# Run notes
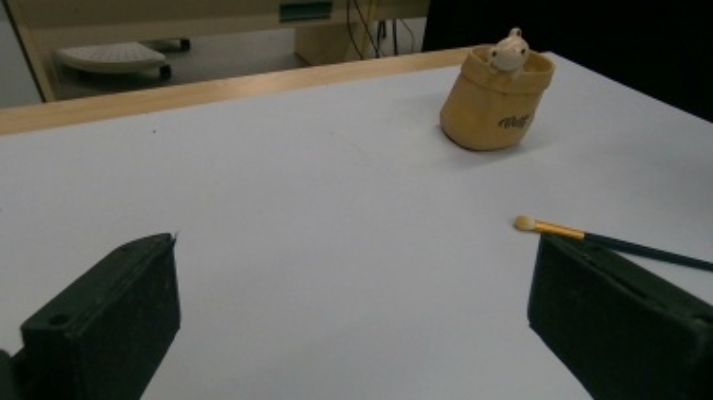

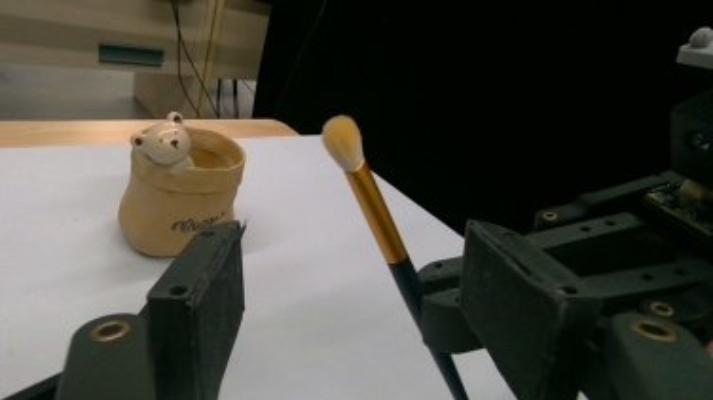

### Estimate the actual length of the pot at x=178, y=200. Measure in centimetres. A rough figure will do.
10

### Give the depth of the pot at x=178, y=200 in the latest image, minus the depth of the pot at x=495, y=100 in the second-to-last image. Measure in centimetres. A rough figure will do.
-8

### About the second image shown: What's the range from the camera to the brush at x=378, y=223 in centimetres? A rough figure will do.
12

